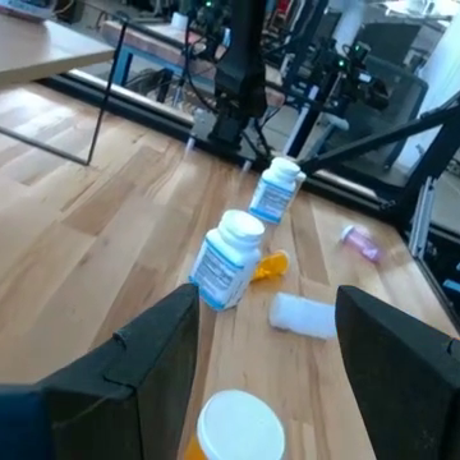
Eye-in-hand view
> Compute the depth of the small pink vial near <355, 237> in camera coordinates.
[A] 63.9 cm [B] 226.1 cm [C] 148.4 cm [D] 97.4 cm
[A] 63.9 cm
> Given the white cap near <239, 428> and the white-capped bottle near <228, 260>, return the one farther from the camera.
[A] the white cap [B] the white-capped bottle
[B] the white-capped bottle
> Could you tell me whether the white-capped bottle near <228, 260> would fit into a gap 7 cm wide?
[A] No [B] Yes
[B] Yes
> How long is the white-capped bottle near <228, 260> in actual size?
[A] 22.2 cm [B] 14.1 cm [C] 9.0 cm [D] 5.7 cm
[C] 9.0 cm
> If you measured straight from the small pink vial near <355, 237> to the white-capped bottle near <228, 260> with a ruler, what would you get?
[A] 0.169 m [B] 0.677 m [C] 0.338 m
[C] 0.338 m
